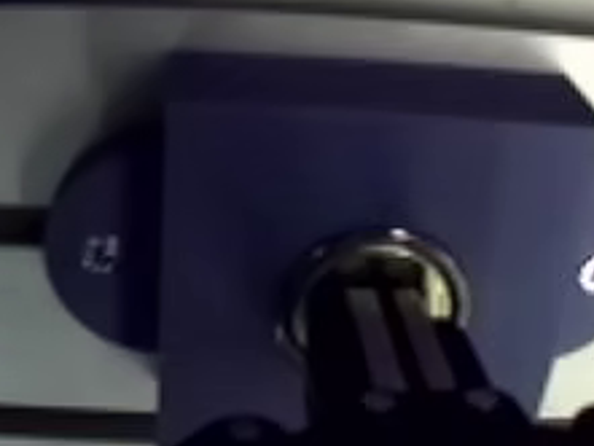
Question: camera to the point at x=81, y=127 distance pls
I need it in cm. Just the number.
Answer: 18.8

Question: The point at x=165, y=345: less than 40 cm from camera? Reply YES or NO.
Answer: YES

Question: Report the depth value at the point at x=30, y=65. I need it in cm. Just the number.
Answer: 18.1

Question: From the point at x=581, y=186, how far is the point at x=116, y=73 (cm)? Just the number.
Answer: 8.5

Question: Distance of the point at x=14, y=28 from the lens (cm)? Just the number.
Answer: 17.7

